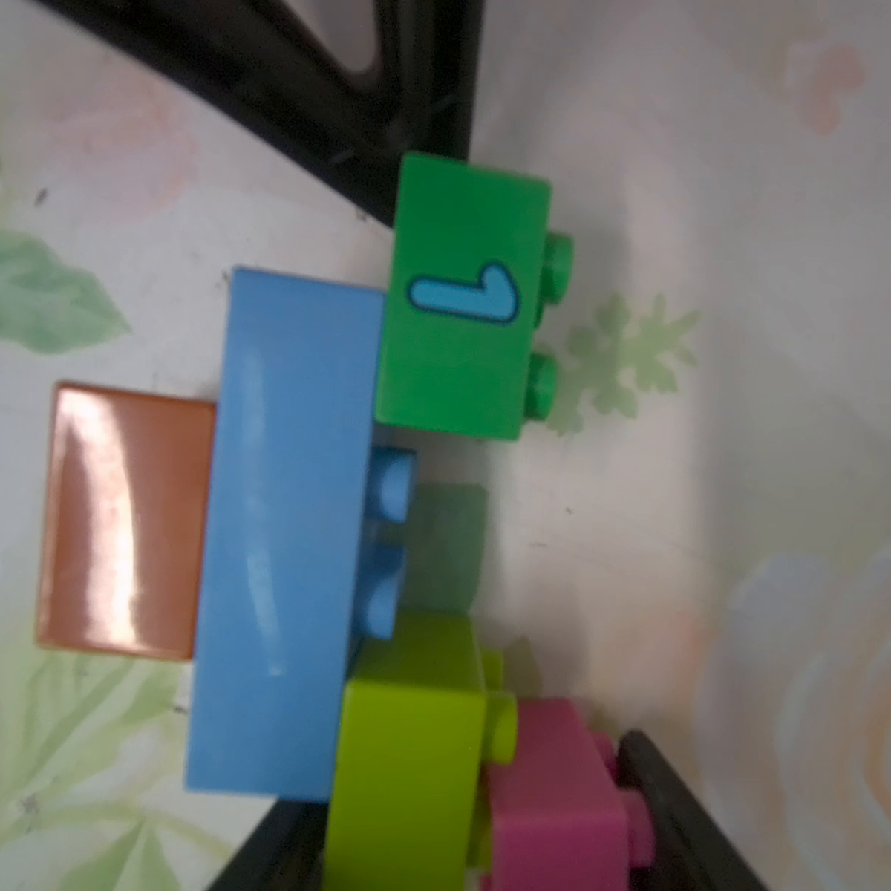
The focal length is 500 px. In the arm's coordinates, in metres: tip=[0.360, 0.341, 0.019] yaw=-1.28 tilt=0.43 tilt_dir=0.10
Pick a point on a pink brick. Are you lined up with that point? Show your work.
Pink brick: at (555, 801)
Where the gripper would land: (487, 750)
Offset right in the picture ≈ 0.008 m
Offset up in the picture ≈ 0.005 m (as if seen from straight overhead; perspective puts the point's pixel below the landing spot)
Picture right, in the arm's axes = (cos(yaw), sin(yaw)) = (cos(-1.28), sin(-1.28)) = (0.287, -0.958)
Picture up, in the arm's axes = (-sin(yaw), cos(yaw)) = (0.958, 0.287)
Move = offset right * picture right + offset up * picture up = 0.008 * (0.287, -0.958) + 0.005 * (0.958, 0.287) = (0.007, -0.006) m
Goal = tip + move = (0.360, 0.341) + (0.007, -0.006) = (0.367, 0.335) m
Length of the move = sqrt(0.007^2 + (-0.006)^2) = 0.009 m
Lined up (within 0.02 m)? 0.009 < 0.02, so yes
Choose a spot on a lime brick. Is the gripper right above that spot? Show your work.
Lime brick: at (409, 756)
Where the gripper would land: (487, 750)
Offset right in the picture ≈ -0.014 m
Offset up in the picture ≈ 0.013 m
Picture right, in the arm's axes = (cos(yaw), sin(yaw)) = (cos(-1.28), sin(-1.28)) = (0.287, -0.958)
Picture up, in the arm's axes = (-sin(yaw), cos(yaw)) = (0.958, 0.287)
Move = offset right * picture right + offset up * picture up = -0.014 * (0.287, -0.958) + 0.013 * (0.958, 0.287) = (0.008, 0.017) m
Goal = tip + move = (0.360, 0.341) + (0.008, 0.017) = (0.368, 0.358) m
Length of the move = sqrt(0.008^2 + 0.017^2) = 0.019 m
Lined up (within 0.02 m)? 0.019 < 0.02, so yes
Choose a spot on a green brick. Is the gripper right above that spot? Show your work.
Green brick: at (462, 294)
Where the gripper would land: (487, 750)
Offset right in the picture ≈ -0.006 m
Offset up in the picture ≈ 0.073 m
Picture right, in the arm's axes = (cos(yaw), sin(yaw)) = (cos(-1.28), sin(-1.28)) = (0.287, -0.958)
Picture up, in the arm's axes = (-sin(yaw), cos(yaw)) = (0.958, 0.287)
Move = offset right * picture right + offset up * picture up = -0.006 * (0.287, -0.958) + 0.073 * (0.958, 0.287) = (0.068, 0.027) m
Goal = tip + move = (0.360, 0.341) + (0.068, 0.027) = (0.428, 0.368) m
Length of the move = sqrt(0.068^2 + 0.027^2) = 0.073 m
Lined up (within 0.02 m)? 0.073 >= 0.02, so no
